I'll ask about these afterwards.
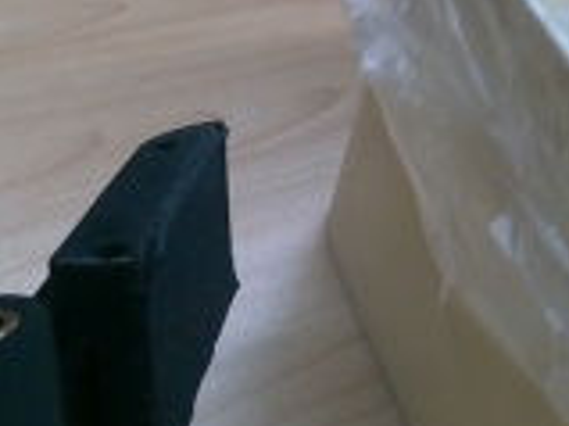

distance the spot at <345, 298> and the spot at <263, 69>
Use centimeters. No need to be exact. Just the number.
10

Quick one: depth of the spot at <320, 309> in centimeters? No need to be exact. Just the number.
25

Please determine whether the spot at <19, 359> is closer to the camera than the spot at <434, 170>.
yes

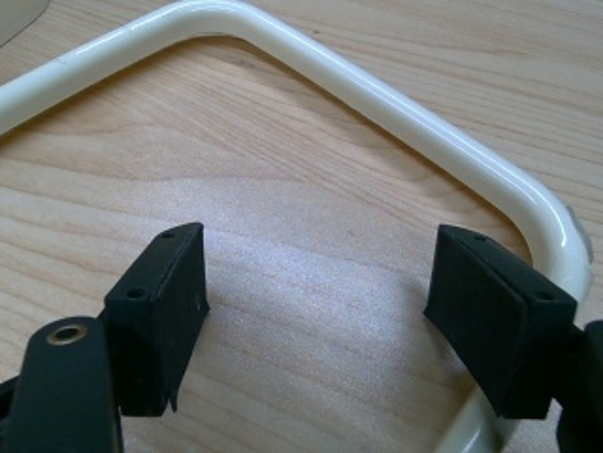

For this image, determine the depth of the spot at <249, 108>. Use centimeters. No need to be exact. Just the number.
14

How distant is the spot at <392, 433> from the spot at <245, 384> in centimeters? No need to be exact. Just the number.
4

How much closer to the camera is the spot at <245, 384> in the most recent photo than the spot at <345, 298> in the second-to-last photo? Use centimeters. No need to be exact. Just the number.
16

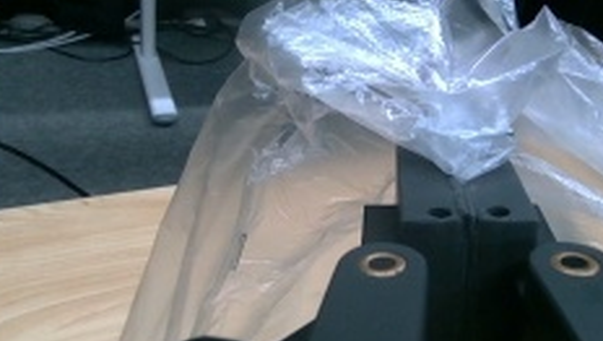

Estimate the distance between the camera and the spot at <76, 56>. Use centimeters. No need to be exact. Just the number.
189

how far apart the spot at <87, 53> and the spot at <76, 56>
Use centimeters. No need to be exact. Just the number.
4

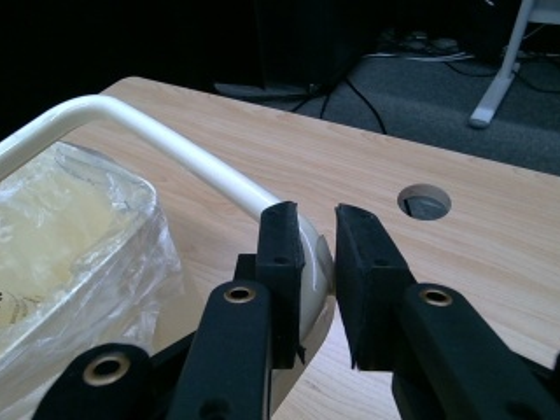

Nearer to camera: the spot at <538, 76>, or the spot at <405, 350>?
spot at <405, 350>

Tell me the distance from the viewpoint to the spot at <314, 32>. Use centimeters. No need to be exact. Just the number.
150

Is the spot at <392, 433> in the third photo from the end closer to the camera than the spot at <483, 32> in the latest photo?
yes

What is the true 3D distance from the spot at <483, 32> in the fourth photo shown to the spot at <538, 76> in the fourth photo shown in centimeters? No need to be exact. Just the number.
30

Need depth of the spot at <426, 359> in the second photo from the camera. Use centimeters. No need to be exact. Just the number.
10

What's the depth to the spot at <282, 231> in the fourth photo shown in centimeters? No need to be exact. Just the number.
9

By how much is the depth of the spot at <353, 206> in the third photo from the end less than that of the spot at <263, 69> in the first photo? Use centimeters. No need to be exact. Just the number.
18

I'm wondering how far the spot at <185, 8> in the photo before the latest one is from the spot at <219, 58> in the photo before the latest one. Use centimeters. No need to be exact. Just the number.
33

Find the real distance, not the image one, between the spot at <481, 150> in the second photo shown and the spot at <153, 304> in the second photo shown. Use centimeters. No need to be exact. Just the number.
10

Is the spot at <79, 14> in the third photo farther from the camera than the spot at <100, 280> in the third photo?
yes

